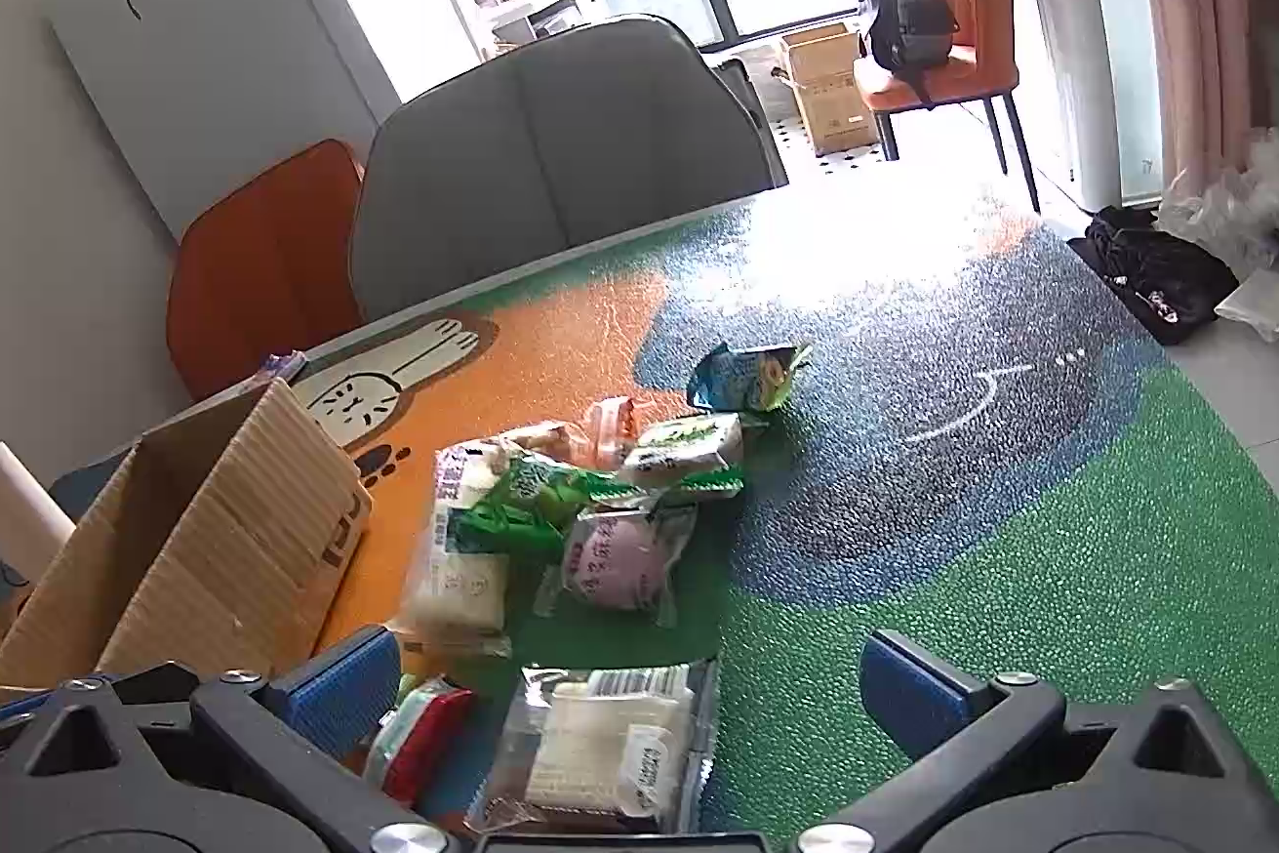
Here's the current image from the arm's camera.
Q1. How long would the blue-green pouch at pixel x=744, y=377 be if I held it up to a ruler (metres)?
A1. roughly 0.052m

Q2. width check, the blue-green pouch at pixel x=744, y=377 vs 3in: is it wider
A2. nope

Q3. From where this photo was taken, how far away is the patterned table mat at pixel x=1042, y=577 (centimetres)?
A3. roughly 23.1cm

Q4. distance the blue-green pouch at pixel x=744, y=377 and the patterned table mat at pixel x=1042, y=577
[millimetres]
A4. roughly 173mm

